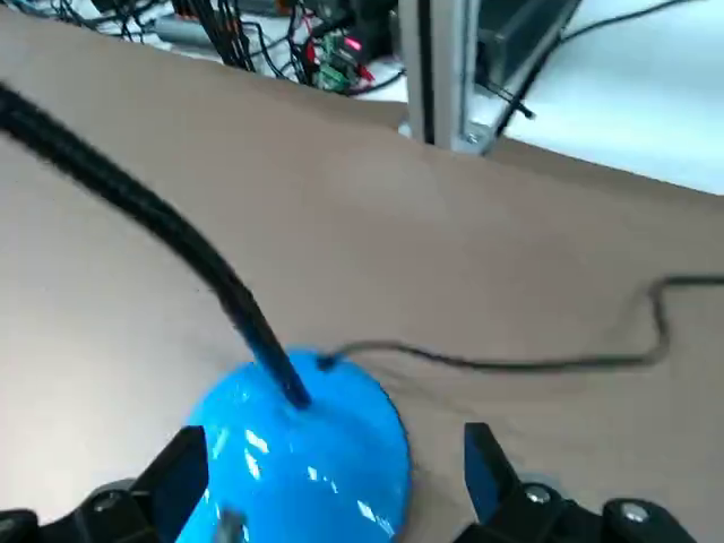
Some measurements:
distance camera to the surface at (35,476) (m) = 0.27
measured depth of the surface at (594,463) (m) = 0.23
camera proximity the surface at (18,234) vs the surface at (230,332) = surface at (230,332)
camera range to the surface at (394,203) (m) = 0.35
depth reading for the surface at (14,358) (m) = 0.33
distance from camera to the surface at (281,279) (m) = 0.33
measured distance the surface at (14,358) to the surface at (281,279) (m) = 0.21
